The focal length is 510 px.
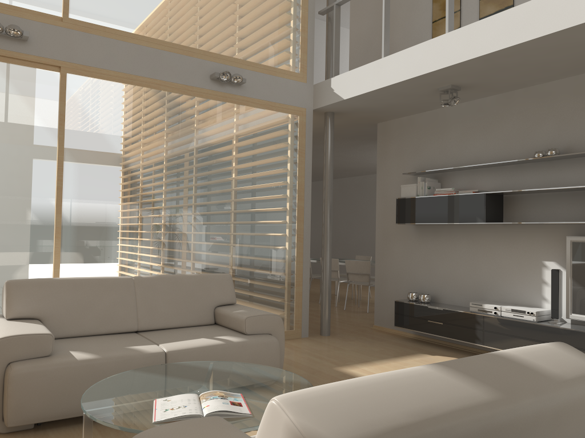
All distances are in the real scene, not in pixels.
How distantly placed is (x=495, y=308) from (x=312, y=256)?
9.37 m

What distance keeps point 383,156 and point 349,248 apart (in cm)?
646

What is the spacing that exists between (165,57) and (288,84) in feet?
4.84

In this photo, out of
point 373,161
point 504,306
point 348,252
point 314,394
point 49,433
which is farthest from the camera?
point 348,252

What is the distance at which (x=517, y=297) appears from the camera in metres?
4.98

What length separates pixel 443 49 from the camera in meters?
4.47

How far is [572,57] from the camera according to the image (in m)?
4.13

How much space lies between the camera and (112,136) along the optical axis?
472cm

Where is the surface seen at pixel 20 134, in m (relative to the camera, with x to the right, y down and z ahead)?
(-2.32, -0.72, 4.32)

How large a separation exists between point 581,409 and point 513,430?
35 centimetres

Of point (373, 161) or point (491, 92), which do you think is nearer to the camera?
point (491, 92)

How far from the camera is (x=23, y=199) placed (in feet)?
14.2

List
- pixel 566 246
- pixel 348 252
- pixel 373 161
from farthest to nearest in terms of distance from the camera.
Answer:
pixel 348 252 > pixel 373 161 > pixel 566 246

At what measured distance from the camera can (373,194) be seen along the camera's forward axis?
12.2 metres

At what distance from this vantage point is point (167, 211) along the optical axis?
16.4 ft

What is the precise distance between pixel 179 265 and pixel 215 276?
2.63 feet

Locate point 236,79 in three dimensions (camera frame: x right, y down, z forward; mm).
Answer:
(-591, -1481, 5373)

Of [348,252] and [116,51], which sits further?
[348,252]

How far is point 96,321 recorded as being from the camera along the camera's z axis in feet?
12.2

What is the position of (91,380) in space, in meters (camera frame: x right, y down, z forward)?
(-1.23, 0.99, 3.09)

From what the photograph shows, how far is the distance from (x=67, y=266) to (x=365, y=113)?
12.3 feet

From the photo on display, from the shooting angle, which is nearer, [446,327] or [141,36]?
[141,36]

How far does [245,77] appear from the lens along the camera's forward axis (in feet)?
18.1
